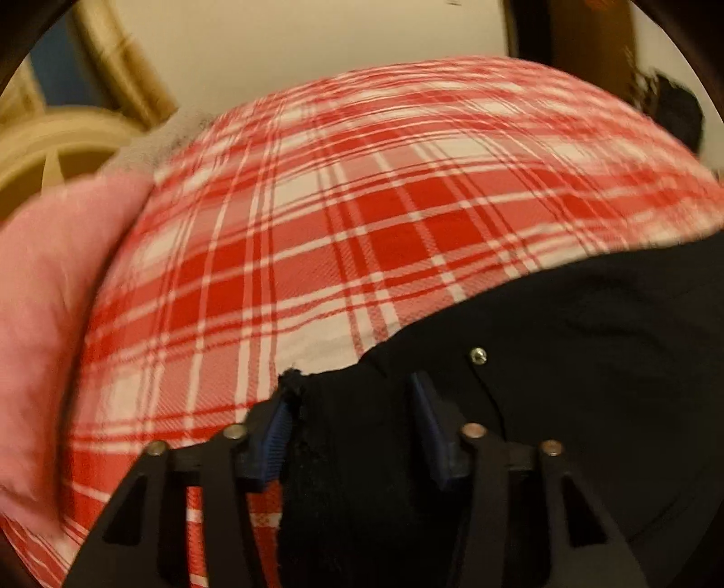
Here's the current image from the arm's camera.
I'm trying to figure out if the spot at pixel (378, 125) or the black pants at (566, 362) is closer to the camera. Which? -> Looking at the spot at pixel (378, 125) and the black pants at (566, 362), the camera sits closer to the black pants at (566, 362).
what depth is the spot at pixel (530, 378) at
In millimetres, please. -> The spot at pixel (530, 378) lies at roughly 99 millimetres from the camera.
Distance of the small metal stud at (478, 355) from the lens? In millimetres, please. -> The camera sees the small metal stud at (478, 355) at a depth of 113 millimetres.
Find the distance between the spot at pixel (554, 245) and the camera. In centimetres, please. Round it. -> The spot at pixel (554, 245) has a depth from the camera of 14 centimetres.
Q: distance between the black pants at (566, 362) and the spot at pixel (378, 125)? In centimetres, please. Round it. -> A straight line from the black pants at (566, 362) to the spot at pixel (378, 125) would be 33 centimetres long.
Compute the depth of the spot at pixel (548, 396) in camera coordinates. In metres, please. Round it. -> From the viewpoint of this photo, the spot at pixel (548, 396) is 0.09 metres away.
